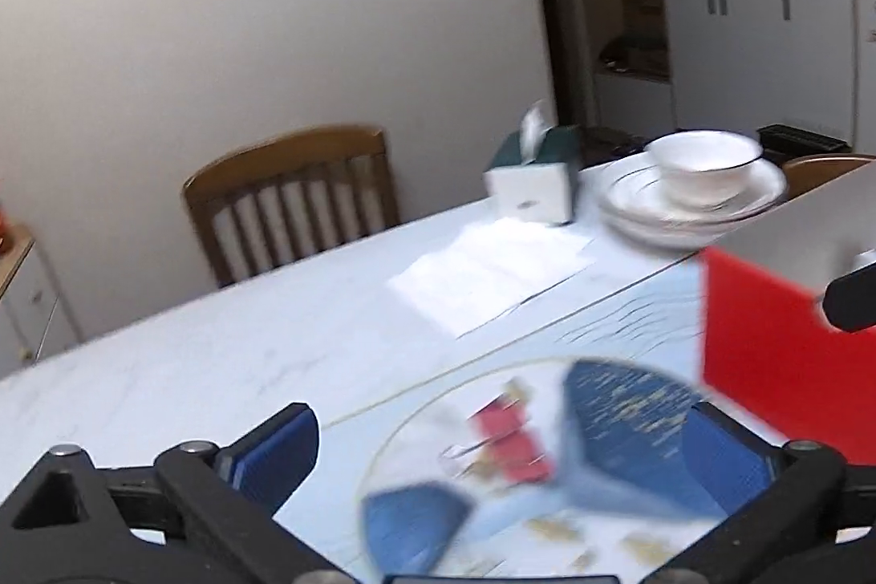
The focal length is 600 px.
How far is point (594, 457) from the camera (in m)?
0.362
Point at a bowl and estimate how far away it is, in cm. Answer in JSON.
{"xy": [688, 171], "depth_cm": 53.4}
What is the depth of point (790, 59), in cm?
204.2
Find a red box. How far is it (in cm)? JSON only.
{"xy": [875, 395], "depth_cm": 26.4}
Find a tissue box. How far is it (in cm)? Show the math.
Pixel: (537, 192)
Edges: (487, 167), (577, 177)
Size in the image = sqrt((577 - 487)**2 + (177 - 167)**2) = 91 px
True size ~ 9.8 cm
Distance from the camera = focal length * true size / size in the image = 600 * 9.8 / 91 = 64.6 cm
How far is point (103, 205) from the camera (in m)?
1.054
